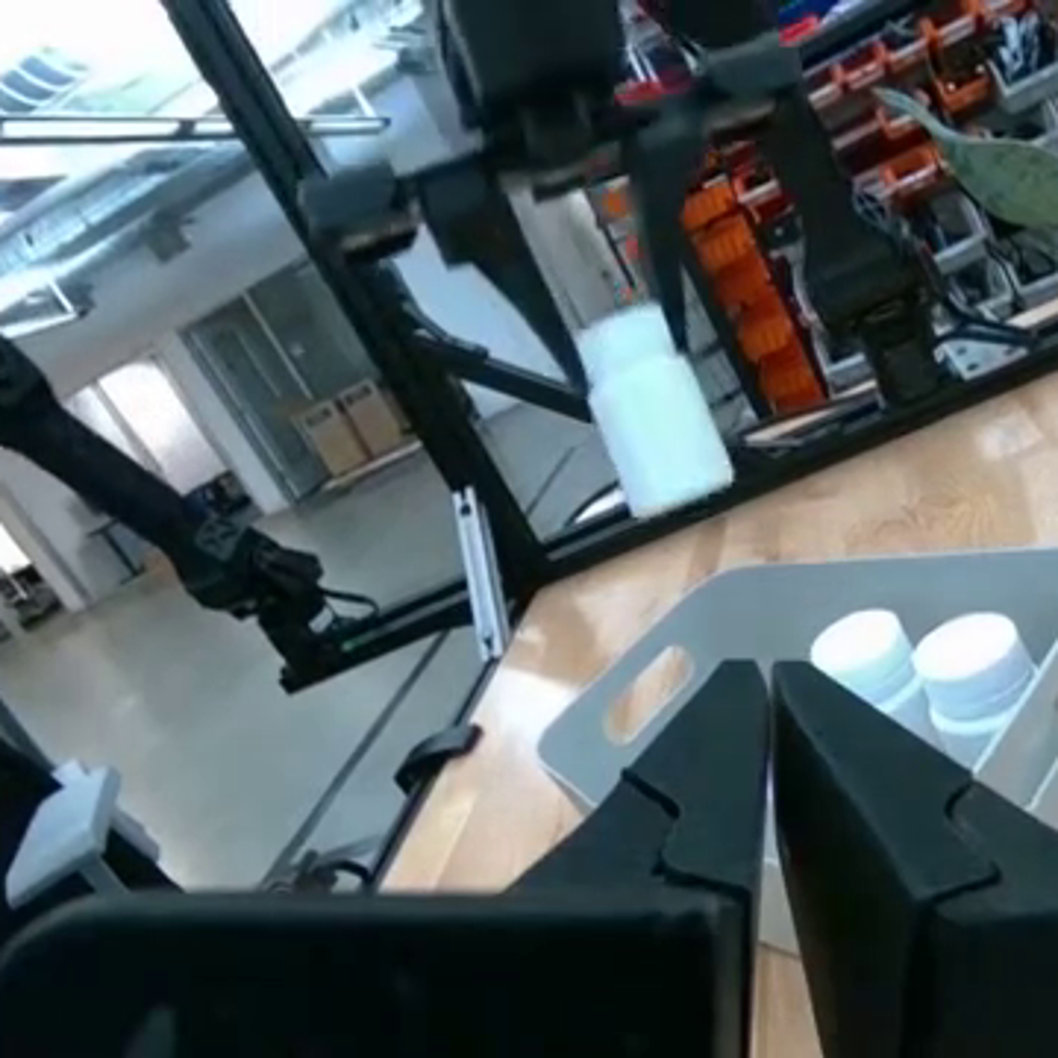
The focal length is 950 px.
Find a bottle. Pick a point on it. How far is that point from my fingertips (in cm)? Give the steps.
Where the fingertips would meet: at (757, 693), depth ≈ 10.9 cm
Bottle: at (971, 656), depth ≈ 31.1 cm
Ahead = object depth - fingertip depth = 31.1 - 10.9 = 20.2 cm
Right of the fingertips ≈ 9.0 cm
Down from the fingertips ≈ 2.2 cm
Straight-line distance = sqrt(ahead^2 + right^2 + down^2) = sqrt(20.2^2 + 9.0^2 + 2.2^2) = 22.2 cm
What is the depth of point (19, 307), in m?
4.67
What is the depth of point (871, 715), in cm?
8.7
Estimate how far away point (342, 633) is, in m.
0.95
